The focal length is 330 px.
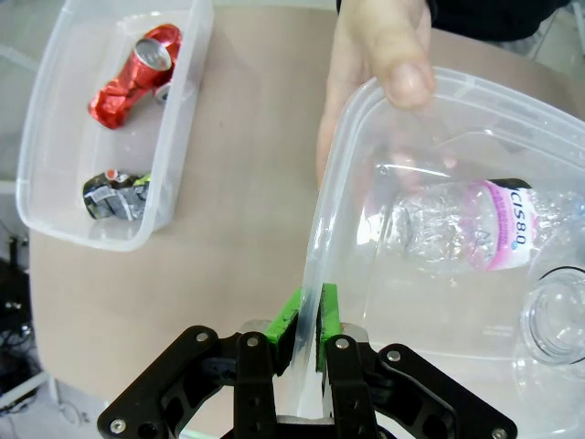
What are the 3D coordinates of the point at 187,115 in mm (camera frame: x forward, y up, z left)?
(369, 130, 125)

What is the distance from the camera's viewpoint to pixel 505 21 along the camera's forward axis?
331 mm

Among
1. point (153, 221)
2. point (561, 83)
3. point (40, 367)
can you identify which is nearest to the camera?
point (153, 221)

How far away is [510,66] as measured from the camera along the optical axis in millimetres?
336

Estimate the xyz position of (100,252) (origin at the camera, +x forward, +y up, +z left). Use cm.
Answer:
(40.1, -3.9, 26.4)

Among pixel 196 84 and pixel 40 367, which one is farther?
pixel 40 367

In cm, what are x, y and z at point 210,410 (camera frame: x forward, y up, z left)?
(40.0, -25.7, 11.3)

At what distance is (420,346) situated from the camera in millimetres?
304

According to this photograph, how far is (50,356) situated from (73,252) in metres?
0.208

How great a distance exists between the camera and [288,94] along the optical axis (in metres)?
0.366

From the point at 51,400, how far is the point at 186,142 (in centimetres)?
208.1

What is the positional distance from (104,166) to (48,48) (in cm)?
18.3

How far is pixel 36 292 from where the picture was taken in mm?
419

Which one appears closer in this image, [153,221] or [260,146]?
[153,221]

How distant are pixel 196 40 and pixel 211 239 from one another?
9.30 inches

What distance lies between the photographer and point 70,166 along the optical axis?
395mm

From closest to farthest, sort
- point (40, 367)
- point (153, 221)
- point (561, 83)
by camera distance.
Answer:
point (153, 221), point (561, 83), point (40, 367)

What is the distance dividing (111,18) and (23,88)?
1.568 m

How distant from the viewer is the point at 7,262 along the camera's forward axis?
52.05 inches

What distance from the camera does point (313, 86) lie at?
0.363m

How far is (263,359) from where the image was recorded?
0.319 ft

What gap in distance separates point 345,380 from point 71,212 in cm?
45.8

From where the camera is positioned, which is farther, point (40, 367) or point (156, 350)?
point (40, 367)
